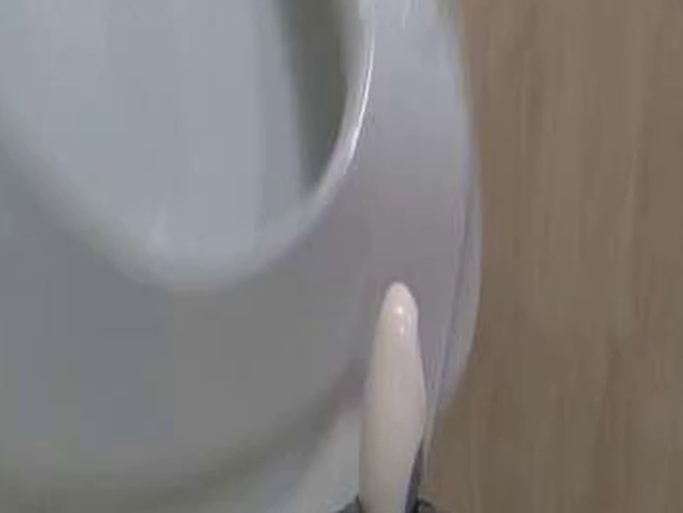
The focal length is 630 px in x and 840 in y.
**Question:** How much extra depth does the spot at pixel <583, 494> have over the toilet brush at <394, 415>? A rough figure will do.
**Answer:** 437 millimeters

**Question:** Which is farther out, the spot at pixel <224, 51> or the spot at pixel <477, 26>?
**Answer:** the spot at pixel <477, 26>

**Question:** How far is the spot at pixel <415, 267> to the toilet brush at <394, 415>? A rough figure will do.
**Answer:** 155 millimeters

